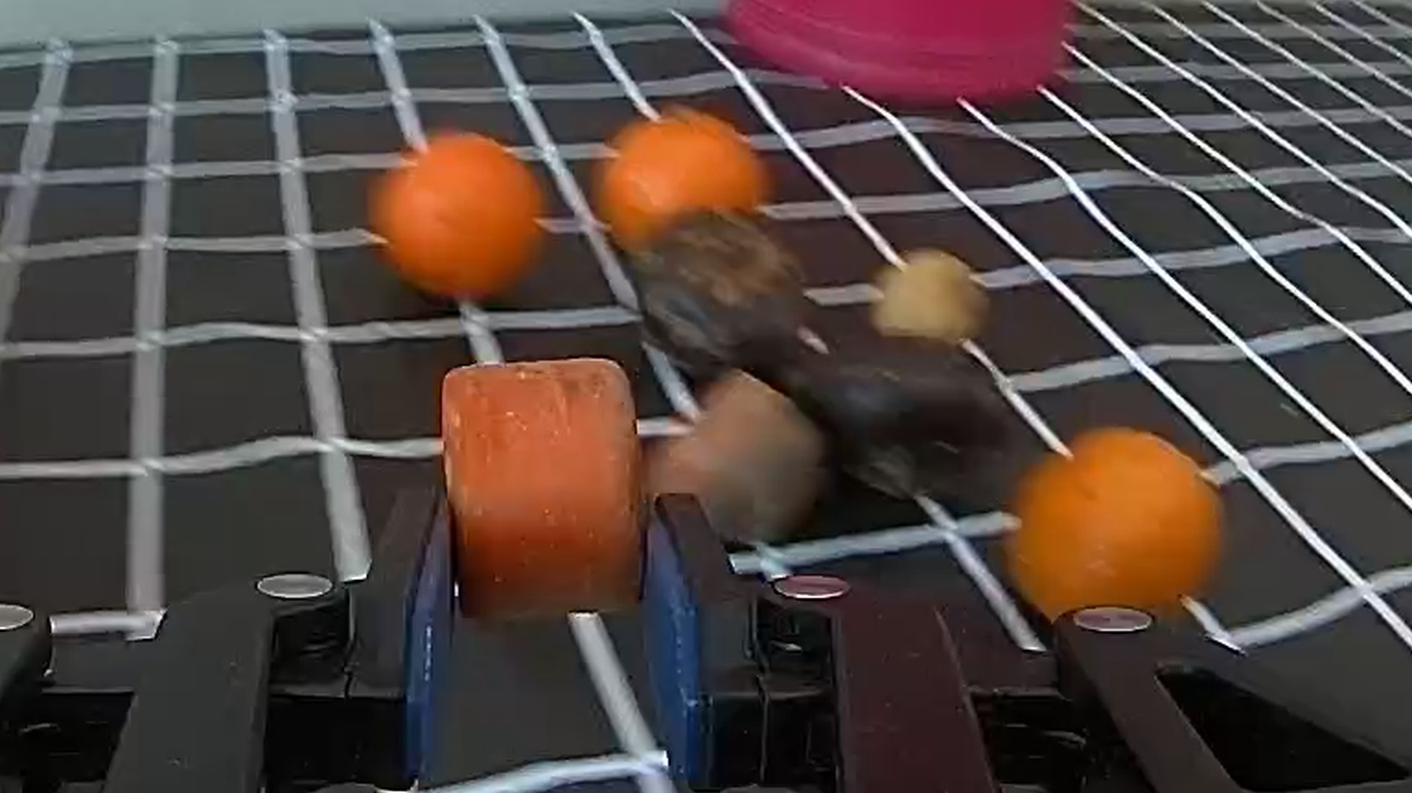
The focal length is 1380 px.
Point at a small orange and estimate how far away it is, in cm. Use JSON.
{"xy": [678, 159], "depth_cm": 33.9}
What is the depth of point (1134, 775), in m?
0.074
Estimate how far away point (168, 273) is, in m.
0.337
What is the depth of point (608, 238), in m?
0.368
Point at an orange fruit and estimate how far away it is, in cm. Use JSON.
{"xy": [1118, 516], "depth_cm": 21.8}
